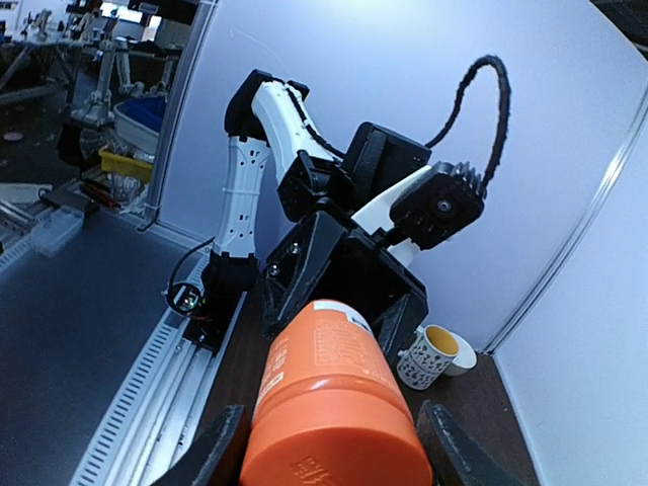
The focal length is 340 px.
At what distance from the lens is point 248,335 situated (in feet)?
2.04

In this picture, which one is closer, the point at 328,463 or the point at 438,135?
the point at 328,463

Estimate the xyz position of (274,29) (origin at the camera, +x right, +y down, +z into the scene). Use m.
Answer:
(-0.106, -0.414, 0.583)

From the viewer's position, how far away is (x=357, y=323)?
0.14 meters

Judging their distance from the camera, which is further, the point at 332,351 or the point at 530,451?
the point at 530,451

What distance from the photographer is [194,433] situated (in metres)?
0.41

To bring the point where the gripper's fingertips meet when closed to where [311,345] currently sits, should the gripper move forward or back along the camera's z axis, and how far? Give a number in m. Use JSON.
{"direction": "forward", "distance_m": 0.019}

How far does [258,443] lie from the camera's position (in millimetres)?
70

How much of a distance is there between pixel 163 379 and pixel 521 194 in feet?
2.72

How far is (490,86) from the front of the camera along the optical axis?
0.62 meters

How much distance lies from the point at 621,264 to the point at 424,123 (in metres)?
0.57

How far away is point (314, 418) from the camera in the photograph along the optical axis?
71mm

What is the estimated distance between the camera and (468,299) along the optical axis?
0.87m

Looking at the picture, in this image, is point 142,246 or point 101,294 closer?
point 101,294

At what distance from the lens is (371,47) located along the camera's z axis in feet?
1.95

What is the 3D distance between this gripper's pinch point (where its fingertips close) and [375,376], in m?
0.02

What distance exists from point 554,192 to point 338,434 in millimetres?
872

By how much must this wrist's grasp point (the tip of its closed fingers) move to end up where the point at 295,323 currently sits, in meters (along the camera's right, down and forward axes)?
(-0.016, -0.020, 0.047)

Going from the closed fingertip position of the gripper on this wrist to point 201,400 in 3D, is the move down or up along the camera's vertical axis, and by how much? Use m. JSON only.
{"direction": "down", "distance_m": 0.189}

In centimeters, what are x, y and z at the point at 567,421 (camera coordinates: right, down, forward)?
(53.8, 40.8, 56.9)

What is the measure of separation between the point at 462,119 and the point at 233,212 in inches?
19.50

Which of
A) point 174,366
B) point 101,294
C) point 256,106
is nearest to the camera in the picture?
point 256,106

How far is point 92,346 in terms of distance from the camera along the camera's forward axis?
1.434ft

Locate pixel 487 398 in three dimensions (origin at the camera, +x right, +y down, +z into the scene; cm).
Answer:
(38.5, 38.3, 71.3)

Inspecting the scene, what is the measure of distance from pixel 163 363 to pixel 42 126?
333.2 centimetres

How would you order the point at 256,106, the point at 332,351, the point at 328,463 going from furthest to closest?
the point at 256,106, the point at 332,351, the point at 328,463

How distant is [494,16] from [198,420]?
901 millimetres
